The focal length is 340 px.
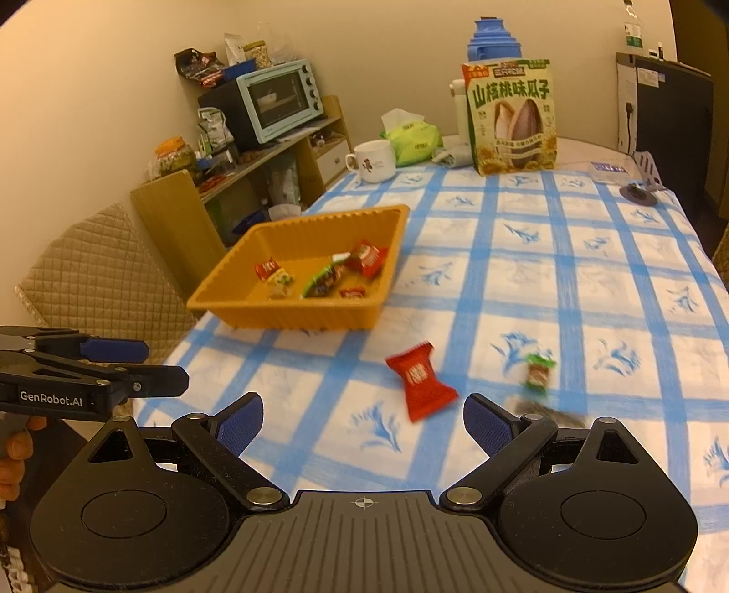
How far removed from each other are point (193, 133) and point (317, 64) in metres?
0.644

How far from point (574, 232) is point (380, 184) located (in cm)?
43.4

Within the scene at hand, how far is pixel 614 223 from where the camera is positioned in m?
0.439

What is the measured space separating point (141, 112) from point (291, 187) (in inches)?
29.09

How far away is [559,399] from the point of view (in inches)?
10.72

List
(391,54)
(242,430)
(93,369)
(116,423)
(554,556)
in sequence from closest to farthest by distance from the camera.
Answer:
(554,556) → (116,423) → (242,430) → (93,369) → (391,54)

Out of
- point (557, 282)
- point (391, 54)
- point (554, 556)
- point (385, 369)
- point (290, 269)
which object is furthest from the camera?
point (391, 54)

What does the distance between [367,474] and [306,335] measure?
0.643ft

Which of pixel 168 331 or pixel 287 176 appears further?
pixel 287 176

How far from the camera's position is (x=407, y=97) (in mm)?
1243

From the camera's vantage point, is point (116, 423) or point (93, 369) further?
point (93, 369)

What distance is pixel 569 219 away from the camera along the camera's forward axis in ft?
1.548

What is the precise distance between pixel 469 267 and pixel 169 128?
129.3cm

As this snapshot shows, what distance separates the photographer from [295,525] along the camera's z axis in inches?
1.93

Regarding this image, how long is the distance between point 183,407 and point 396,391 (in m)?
0.266

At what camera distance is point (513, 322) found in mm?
352

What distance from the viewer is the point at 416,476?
25.9cm

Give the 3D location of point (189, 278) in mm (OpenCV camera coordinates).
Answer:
(-674, -142, 1193)

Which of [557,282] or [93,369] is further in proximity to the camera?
[557,282]

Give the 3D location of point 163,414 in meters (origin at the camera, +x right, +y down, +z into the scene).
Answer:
(-0.259, 0.127, 0.372)

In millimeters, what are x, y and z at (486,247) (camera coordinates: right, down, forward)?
(177, -98, 463)

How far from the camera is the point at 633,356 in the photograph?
0.273m

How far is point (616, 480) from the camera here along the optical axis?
0.168ft
